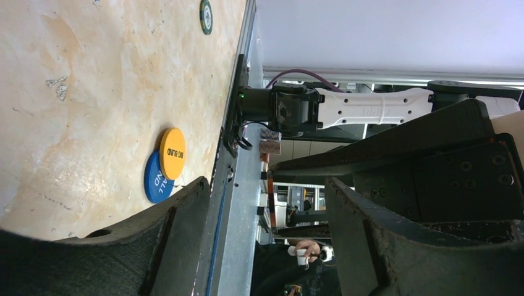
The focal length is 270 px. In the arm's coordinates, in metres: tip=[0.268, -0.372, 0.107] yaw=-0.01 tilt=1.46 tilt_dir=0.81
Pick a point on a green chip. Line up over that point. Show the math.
Green chip: pixel (206, 13)
Spot straight below the gripper: (266, 182)
Gap right in the image ≈ 0.167 m, ignoring height (the point only appears left of the landing spot because of the viewpoint)
Gap up in the image ≈ 0.172 m
Image right, in the arm's axes = (cos(yaw), sin(yaw)) = (cos(-0.01), sin(-0.01)) = (1.000, -0.010)
Image up, in the arm's axes = (-sin(yaw), cos(yaw)) = (0.010, 1.000)
Move = gap right * image right + gap up * image up = 0.167 * (1.000, -0.010) + 0.172 * (0.010, 1.000) = (0.169, 0.170) m
Goal = tip + move = (0.268, -0.372) + (0.169, 0.170) = (0.437, -0.202) m
Length of the move = sqrt(0.169^2 + 0.170^2) = 0.240 m
Lined up to begin with (within 0.02 m)? 0.240 >= 0.02, so no
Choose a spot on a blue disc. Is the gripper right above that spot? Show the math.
Blue disc: pixel (159, 186)
Spot straight below the gripper: (266, 182)
Gap right in the image ≈ 0.060 m, ignoring height (the point only appears left of the landing spot because of the viewpoint)
Gap up in the image ≈ -0.018 m
Image right, in the arm's axes = (cos(yaw), sin(yaw)) = (cos(-0.01), sin(-0.01)) = (1.000, -0.010)
Image up, in the arm's axes = (-sin(yaw), cos(yaw)) = (0.010, 1.000)
Move = gap right * image right + gap up * image up = 0.060 * (1.000, -0.010) + (-0.018) * (0.010, 1.000) = (0.060, -0.019) m
Goal = tip + move = (0.268, -0.372) + (0.060, -0.019) = (0.328, -0.391) m
Length of the move = sqrt(0.060^2 + (-0.019)^2) = 0.063 m
Lined up (within 0.02 m)? 0.063 >= 0.02, so no
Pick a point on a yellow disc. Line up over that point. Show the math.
Yellow disc: pixel (173, 155)
Spot straight below the gripper: (266, 182)
Gap right in the image ≈ 0.078 m, ignoring height (the point only appears left of the landing spot because of the viewpoint)
Gap up in the image ≈ 0.007 m
Image right, in the arm's axes = (cos(yaw), sin(yaw)) = (cos(-0.01), sin(-0.01)) = (1.000, -0.010)
Image up, in the arm's axes = (-sin(yaw), cos(yaw)) = (0.010, 1.000)
Move = gap right * image right + gap up * image up = 0.078 * (1.000, -0.010) + 0.007 * (0.010, 1.000) = (0.078, 0.006) m
Goal = tip + move = (0.268, -0.372) + (0.078, 0.006) = (0.346, -0.366) m
Length of the move = sqrt(0.078^2 + 0.006^2) = 0.078 m
Lined up to begin with (within 0.02 m)? 0.078 >= 0.02, so no
